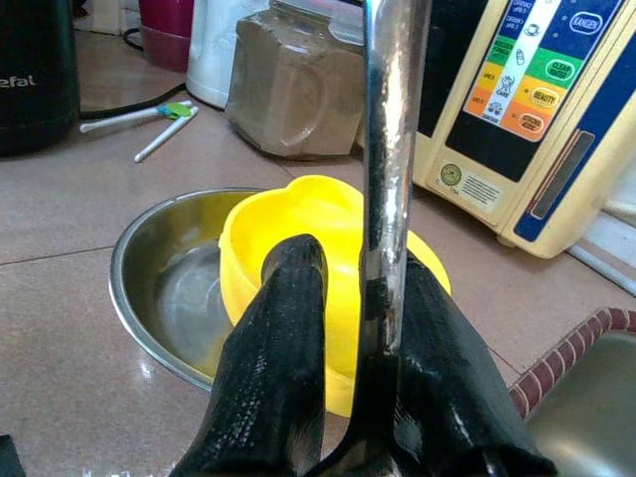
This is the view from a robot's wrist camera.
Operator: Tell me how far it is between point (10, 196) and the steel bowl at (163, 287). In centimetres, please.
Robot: 13.1 centimeters.
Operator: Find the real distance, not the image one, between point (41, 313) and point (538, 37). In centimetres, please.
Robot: 35.3 centimeters.
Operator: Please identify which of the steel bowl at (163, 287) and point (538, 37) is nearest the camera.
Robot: The steel bowl at (163, 287).
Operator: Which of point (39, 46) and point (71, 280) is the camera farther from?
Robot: Point (39, 46).
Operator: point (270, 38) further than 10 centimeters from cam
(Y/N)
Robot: Y.
